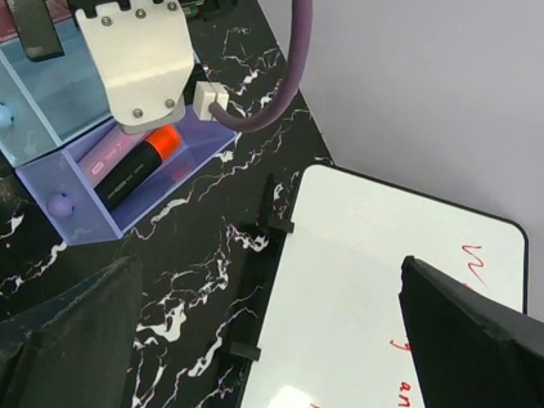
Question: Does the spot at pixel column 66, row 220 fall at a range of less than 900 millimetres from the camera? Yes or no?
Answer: Yes.

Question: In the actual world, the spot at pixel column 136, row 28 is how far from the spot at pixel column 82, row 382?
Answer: Approx. 235 millimetres.

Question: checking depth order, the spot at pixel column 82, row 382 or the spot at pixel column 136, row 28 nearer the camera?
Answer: The spot at pixel column 82, row 382.

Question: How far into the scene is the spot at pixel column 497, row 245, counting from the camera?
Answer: Approx. 614 millimetres.

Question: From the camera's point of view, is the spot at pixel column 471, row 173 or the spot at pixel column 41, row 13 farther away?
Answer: The spot at pixel column 471, row 173.

